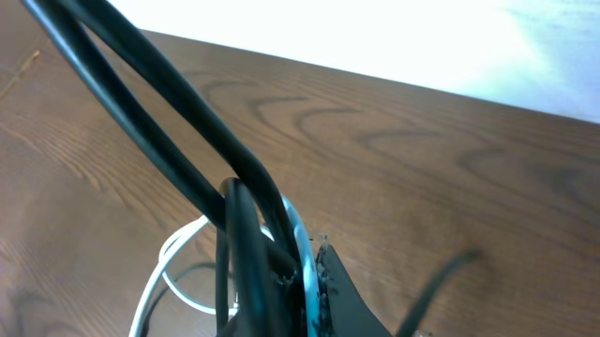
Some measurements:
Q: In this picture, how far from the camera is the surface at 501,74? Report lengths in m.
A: 0.356
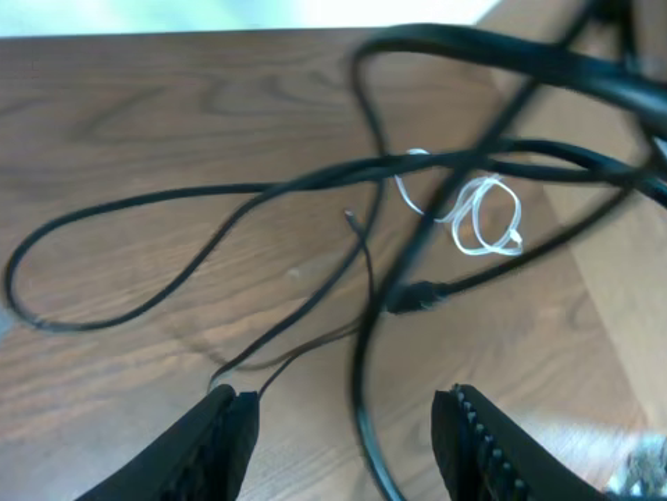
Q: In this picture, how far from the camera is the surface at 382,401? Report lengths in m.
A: 0.532
